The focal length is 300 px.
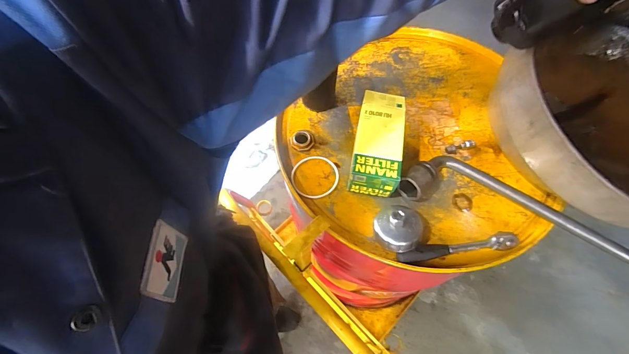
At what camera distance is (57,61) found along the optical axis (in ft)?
0.554

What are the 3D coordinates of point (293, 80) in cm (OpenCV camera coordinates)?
(-2.3, -10.7, 32.9)

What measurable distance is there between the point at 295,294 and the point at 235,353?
0.964 metres

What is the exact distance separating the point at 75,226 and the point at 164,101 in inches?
4.22

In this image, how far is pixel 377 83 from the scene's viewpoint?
2.162 ft

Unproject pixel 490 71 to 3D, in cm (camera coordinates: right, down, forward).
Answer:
(39.1, -23.4, 65.8)

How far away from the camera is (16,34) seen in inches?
6.13

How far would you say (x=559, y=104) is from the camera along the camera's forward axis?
58.7cm

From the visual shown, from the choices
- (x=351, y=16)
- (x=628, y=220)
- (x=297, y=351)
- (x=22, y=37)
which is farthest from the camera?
(x=297, y=351)

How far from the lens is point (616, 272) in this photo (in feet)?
4.322

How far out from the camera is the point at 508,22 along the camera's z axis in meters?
0.393

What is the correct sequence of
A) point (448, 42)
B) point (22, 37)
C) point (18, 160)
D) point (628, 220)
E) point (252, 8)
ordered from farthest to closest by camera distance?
point (448, 42) > point (628, 220) > point (252, 8) > point (22, 37) > point (18, 160)

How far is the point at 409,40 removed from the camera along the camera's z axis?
714 mm

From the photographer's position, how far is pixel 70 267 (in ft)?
0.506

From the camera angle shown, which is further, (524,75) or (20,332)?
(524,75)

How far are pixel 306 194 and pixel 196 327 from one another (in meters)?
0.279

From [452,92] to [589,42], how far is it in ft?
0.815

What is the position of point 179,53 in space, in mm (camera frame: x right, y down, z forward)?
(-104, -95, 228)

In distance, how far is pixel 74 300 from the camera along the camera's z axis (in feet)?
0.522

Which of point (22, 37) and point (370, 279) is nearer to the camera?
point (22, 37)

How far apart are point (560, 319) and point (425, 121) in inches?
50.20

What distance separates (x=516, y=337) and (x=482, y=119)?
1.127 meters

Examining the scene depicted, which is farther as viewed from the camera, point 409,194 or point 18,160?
point 409,194
